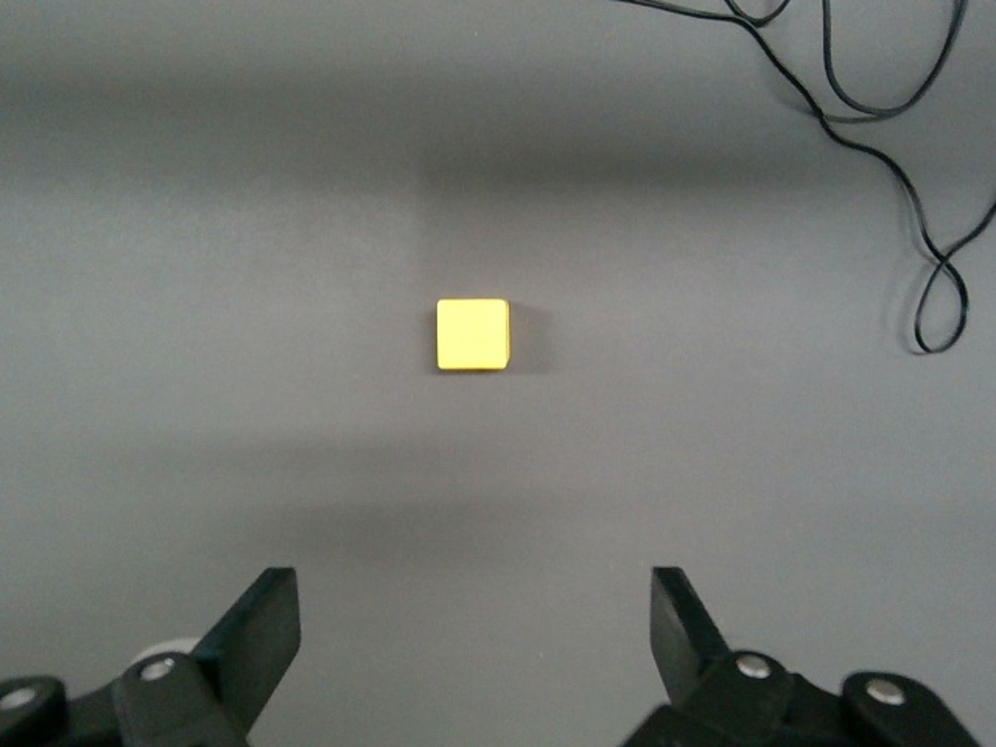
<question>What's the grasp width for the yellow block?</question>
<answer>5.2 cm</answer>
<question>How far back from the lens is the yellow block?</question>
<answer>43.7 cm</answer>
